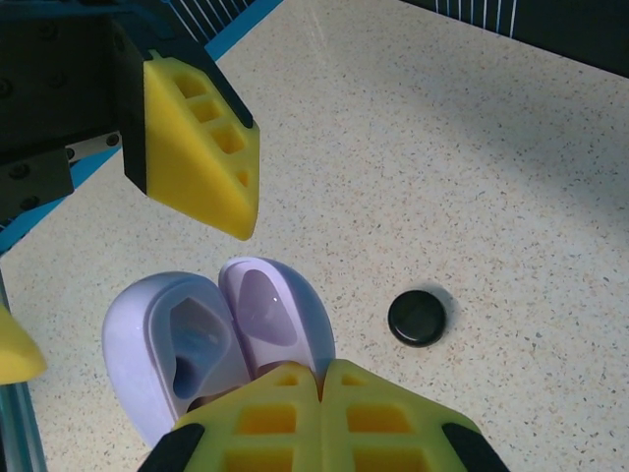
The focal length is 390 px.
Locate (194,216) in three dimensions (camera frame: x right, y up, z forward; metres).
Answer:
(-0.045, 0.008, 0.141)

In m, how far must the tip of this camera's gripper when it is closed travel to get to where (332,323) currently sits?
0.278

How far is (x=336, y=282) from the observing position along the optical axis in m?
0.383

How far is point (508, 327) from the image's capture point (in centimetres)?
31.2

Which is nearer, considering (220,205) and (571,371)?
(220,205)

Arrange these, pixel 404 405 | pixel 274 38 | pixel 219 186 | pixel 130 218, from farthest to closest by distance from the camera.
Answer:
pixel 274 38, pixel 130 218, pixel 219 186, pixel 404 405

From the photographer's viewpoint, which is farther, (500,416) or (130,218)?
(130,218)

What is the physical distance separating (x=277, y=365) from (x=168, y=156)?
0.283ft

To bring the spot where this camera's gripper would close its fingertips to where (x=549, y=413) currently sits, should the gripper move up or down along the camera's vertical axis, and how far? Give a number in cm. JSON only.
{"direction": "down", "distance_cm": 9.2}

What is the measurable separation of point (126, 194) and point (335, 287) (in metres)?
0.368

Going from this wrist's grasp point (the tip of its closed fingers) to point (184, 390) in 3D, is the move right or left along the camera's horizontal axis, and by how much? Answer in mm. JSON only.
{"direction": "left", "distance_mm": 29}

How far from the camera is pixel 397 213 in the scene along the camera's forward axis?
39.2cm

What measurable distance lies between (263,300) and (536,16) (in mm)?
465

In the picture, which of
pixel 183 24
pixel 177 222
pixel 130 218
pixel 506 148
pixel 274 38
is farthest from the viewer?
pixel 183 24

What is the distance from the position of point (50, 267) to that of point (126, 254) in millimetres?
142

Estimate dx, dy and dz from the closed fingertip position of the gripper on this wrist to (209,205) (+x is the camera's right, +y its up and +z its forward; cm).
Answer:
(-3.8, 4.7, 3.9)

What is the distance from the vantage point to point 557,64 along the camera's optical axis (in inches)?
15.80

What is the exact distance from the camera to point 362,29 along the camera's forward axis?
1.756 feet

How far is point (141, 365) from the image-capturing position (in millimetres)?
75

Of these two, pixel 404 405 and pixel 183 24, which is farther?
pixel 183 24

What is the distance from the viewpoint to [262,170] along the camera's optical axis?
485 millimetres

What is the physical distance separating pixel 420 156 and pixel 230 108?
12.44 inches

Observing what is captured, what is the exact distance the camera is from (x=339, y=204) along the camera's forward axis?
0.423 m

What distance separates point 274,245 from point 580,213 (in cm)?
29.4

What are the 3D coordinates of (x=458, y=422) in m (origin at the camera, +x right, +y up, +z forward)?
(0.023, -0.030, 0.062)

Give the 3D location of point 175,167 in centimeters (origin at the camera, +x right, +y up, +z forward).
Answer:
(-5.0, 2.6, 13.6)

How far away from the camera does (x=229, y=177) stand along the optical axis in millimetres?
122
